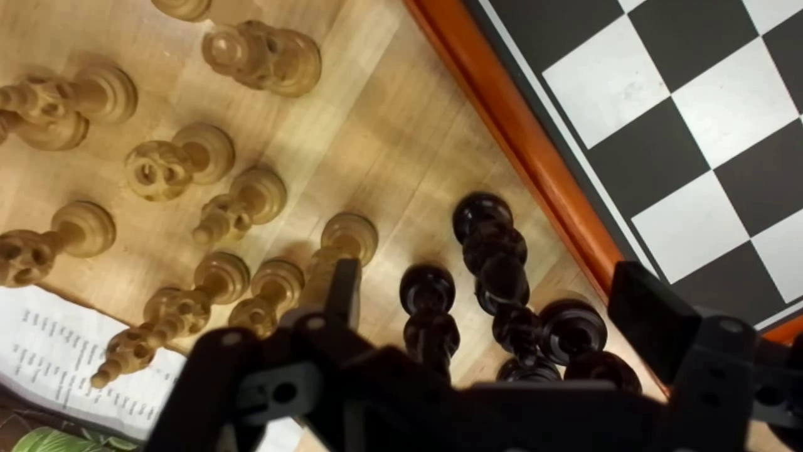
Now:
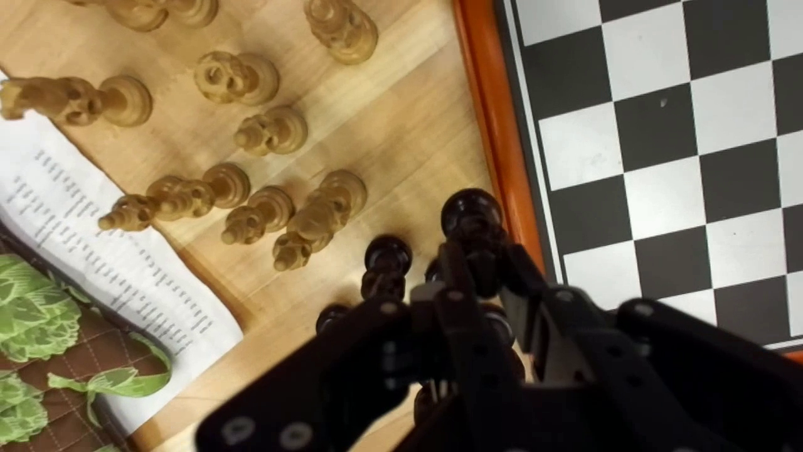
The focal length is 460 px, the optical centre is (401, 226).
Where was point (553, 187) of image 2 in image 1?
[589, 144]
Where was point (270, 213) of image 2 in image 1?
[278, 293]
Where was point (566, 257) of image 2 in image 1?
[635, 219]
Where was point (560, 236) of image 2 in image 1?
[618, 198]
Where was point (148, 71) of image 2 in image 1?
[95, 188]
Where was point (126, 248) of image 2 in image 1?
[150, 378]
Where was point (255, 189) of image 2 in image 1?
[254, 269]
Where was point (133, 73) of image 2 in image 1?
[81, 195]
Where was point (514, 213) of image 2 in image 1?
[552, 189]
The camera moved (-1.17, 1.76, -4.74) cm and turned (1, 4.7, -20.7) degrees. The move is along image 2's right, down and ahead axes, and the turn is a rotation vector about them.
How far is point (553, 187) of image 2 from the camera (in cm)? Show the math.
In image 1: (589, 144)
Lens distortion: small
Without the rotation = (589, 144) rotated by (-1, -4.7, 20.7) degrees = (561, 217)
Shift in y = 217 − 187 = 30 px
Pixels from centre = 217 − 226 = -9 px
Depth = (focal length × move down − pixels from centre × move ahead) ÷ shift = (460 × 1.76 − (-9) × (-4.74)) ÷ 30 = (809.6 − 42.66) ÷ 30 = 766.94 ÷ 30 = 25.6 cm
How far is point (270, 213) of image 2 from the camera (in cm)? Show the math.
In image 1: (278, 293)
Lens distortion: small
Without the rotation = (278, 293) rotated by (-1, -4.7, 20.7) degrees = (219, 247)
Shift in x = 219 − 270 = -51 px
Pixels from centre = 219 − 401 = -182 px
Depth = (focal length × move right − pixels from centre × move ahead) ÷ shift = (460 × (-1.17) − (-182) × (-4.74)) ÷ (-51) = (-538.2 − 862.68) ÷ (-51) = -1400.88 ÷ (-51) = 27.5 cm
